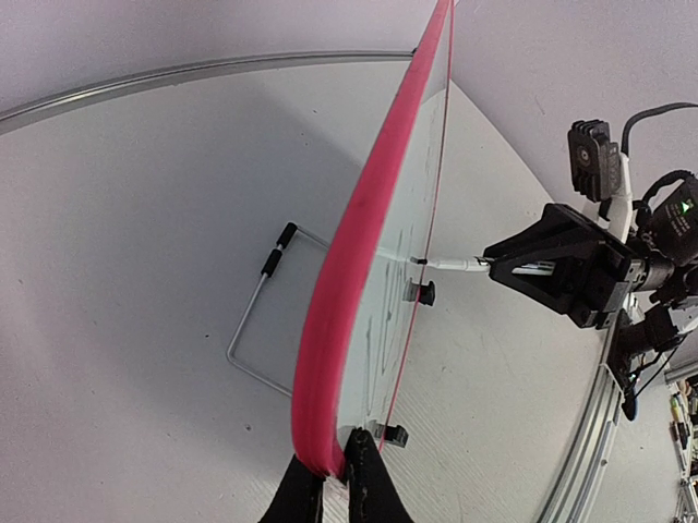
Q1. How far is the spot at [544, 26] from where the picture was taken (millimetres)? Answer in a sentence.
A1. From the viewpoint of this photo, the spot at [544, 26] is 608 mm away.

Q2. Depth reading at the spot at [146, 87] (millimetres)? Answer in a sentence.
A2. In camera coordinates, the spot at [146, 87] has a depth of 384 mm.

Q3. Where along the depth axis is the spot at [144, 36], counting from the camera (millimetres)? Answer in a sentence.
A3. The z-distance from the camera to the spot at [144, 36] is 357 mm.

Q4. I'd like the distance from the camera to the spot at [382, 469]. (in millimetres) Answer in a sentence.
A4. From where the picture was taken, the spot at [382, 469] is about 72 mm away.

Q5. How far away from the viewer does the spot at [515, 437] sit (millimetres)? Answer in a sentence.
A5. Judging by eye, the spot at [515, 437] is 377 mm from the camera.

